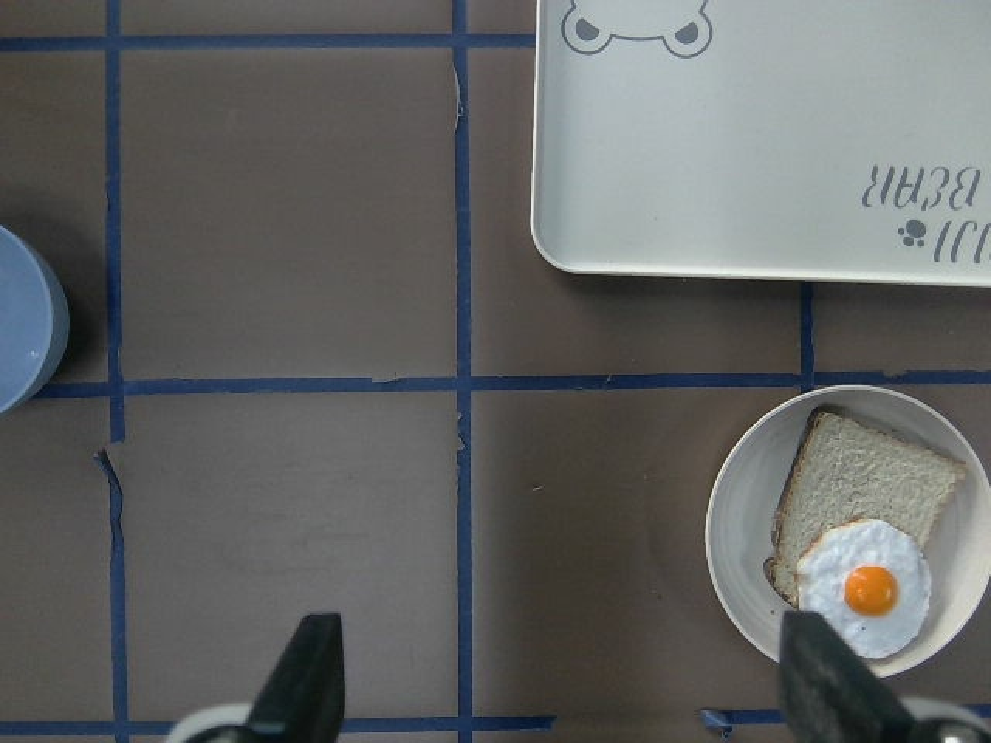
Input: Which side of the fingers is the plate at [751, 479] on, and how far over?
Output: Maybe 16 cm to the right.
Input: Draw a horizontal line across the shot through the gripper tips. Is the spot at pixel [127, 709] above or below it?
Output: In the shot, the spot at pixel [127, 709] is below the gripper tips.
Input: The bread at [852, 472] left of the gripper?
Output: no
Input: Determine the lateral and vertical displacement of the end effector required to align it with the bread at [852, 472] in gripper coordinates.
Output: It's 22 cm to the right and 4 cm down in the gripper's frame.
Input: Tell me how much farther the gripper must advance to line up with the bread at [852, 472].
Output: 32 cm in the pointing direction.
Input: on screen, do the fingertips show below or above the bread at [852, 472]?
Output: The fingertips appear below the bread at [852, 472] in the image.
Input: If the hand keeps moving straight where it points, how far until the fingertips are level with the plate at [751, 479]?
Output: Around 33 cm forward.
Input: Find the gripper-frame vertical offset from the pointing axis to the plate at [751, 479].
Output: The TCP, moving up or down in the end effector's frame to center on the plate at [751, 479], needs to go 5 cm down.
